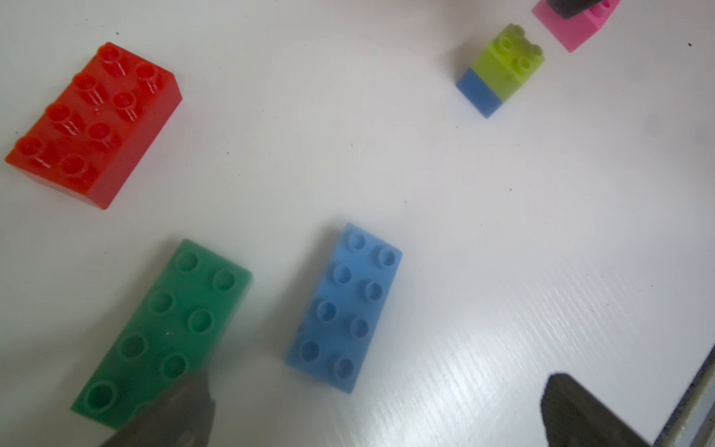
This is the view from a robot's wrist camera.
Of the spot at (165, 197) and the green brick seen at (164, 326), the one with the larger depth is the spot at (165, 197).
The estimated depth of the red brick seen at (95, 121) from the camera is 14.4 cm.
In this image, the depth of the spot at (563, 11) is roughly 15.9 cm.
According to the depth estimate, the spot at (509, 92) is 20.5 cm from the camera.
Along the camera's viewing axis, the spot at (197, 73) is 18.4 cm out.
